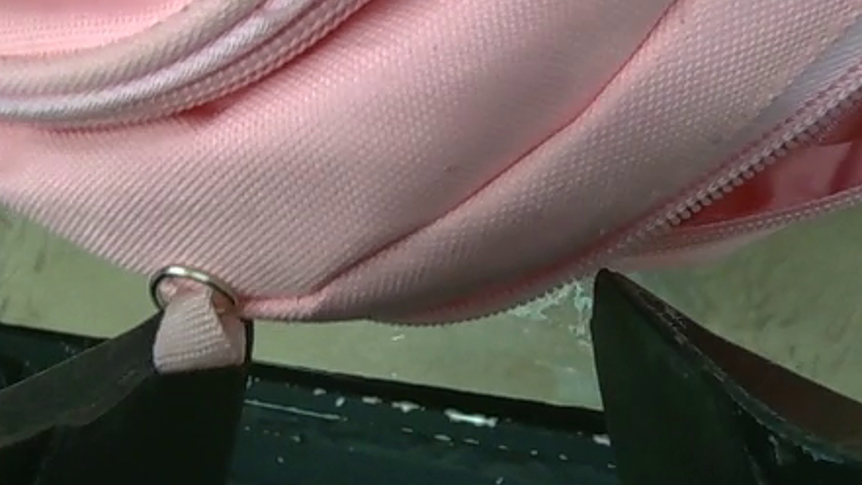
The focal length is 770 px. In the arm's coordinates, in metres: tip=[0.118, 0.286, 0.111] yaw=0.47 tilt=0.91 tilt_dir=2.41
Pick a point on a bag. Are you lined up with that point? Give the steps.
Bag: at (397, 20)
Where the gripper would land if lowered straight down: (558, 242)
Offset right in the picture ≈ 0.018 m, after correcting for the viewing angle (in raw pixels, the point is left of the landing spot)
Offset up in the picture ≈ 0.044 m
Picture right, in the arm's axes = (cos(yaw), sin(yaw)) = (cos(0.47), sin(0.47)) = (0.892, 0.453)
Picture up, in the arm's axes = (-sin(yaw), cos(yaw)) = (-0.453, 0.892)
Move = offset right × picture right + offset up × picture up = 0.018 × (0.892, 0.453) + 0.044 × (-0.453, 0.892) = (-0.004, 0.047) m
New position = tip + move = (0.118, 0.286) + (-0.004, 0.047) = (0.114, 0.333) m
Length of the move = √((-0.004)² + 0.047²) = 0.047 m
Lined up (within 0.02 m)? 0.047 ≥ 0.02, so no
